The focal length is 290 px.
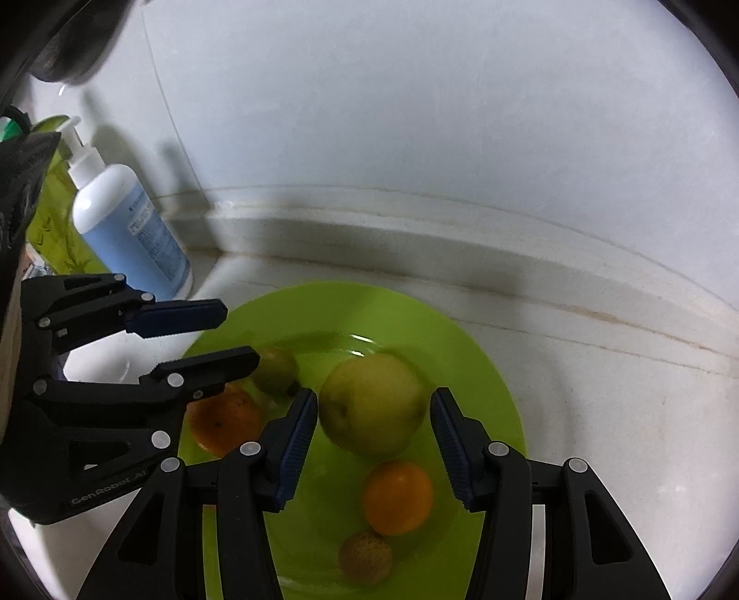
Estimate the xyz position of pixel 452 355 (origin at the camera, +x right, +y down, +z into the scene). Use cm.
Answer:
(4.5, 2.1, 15.5)

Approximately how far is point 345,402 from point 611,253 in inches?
7.90

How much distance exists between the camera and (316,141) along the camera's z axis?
0.15 metres

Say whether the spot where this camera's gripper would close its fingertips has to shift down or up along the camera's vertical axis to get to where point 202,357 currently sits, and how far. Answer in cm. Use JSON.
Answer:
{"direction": "up", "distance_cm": 1.9}

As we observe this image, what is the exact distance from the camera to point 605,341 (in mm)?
170

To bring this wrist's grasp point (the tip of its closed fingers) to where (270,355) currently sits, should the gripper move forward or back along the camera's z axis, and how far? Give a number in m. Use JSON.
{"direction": "forward", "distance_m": 0.022}

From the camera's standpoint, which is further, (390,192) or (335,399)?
(390,192)

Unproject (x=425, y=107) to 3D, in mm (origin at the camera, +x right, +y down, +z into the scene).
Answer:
(27, -108, 116)

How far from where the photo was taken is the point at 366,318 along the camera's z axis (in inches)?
6.77

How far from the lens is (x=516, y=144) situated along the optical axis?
118mm

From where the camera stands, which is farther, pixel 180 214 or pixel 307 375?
pixel 180 214

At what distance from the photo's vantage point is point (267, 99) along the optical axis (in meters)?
0.12

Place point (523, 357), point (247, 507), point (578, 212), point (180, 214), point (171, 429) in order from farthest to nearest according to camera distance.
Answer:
point (180, 214) > point (523, 357) > point (578, 212) > point (171, 429) > point (247, 507)

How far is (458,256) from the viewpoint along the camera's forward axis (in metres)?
0.18

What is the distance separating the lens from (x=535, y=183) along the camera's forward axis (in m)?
0.13

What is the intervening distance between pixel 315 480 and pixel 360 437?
0.177ft

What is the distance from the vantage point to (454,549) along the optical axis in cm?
10.1

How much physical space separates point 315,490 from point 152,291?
0.19m

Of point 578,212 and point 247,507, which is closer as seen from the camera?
point 247,507

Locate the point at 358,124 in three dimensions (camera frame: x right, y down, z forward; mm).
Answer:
(-8, -108, 133)

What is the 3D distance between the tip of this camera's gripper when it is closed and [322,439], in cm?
4.6

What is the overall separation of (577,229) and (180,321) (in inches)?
9.57

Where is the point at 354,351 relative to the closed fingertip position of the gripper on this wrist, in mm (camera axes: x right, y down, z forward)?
(-12, -16, 42)

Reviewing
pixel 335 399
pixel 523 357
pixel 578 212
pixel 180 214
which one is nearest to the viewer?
pixel 335 399

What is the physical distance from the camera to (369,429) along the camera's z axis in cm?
10.7

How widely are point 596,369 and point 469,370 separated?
0.11 metres

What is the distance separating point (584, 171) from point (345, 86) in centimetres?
14.1
